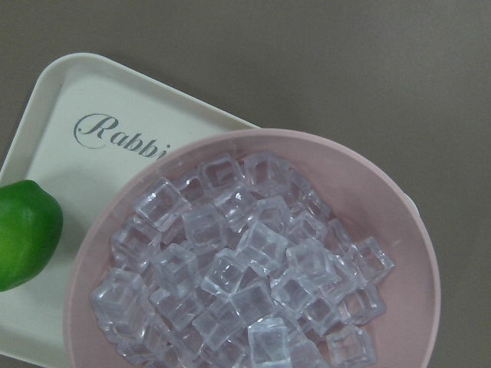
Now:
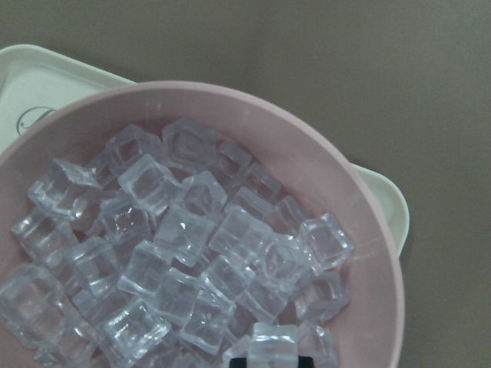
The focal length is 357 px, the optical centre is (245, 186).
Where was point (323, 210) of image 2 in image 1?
[367, 232]
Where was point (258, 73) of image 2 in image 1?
[307, 100]
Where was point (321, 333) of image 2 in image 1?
[360, 332]
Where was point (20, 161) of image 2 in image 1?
[140, 184]
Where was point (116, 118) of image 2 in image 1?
[220, 150]
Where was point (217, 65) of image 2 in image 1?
[272, 89]
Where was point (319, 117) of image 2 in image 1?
[355, 144]
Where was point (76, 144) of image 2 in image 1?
[178, 168]
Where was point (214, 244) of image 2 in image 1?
[285, 259]
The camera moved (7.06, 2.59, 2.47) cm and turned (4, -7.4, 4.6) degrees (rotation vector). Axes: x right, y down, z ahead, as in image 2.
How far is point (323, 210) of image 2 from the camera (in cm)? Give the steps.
Match in image 1: (367, 232)
Lens distortion: small
Without the rotation = (367, 232) rotated by (-4, 7.4, -4.6) degrees = (428, 248)
Parallax in x = 428 - 323 = 105 px
Pixels from centre = 428 - 245 = 183 px
Depth = (focal length * move right - pixels from centre * move ahead) / parallax = (357 * 7.06 - 183 * 2.47) / 105 = (2520.42 - 452.01) / 105 = 2068.41 / 105 = 19.7 cm
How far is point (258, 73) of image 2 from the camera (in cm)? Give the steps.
Match in image 1: (307, 100)
Lens distortion: small
Without the rotation = (307, 100) rotated by (-4, 7.4, -4.6) degrees = (348, 117)
Parallax in x = 348 - 258 = 90 px
Pixels from centre = 348 - 245 = 103 px
Depth = (focal length * move right - pixels from centre * move ahead) / parallax = (357 * 7.06 - 103 * 2.47) / 90 = (2520.42 - 254.41) / 90 = 2266.01 / 90 = 25.2 cm
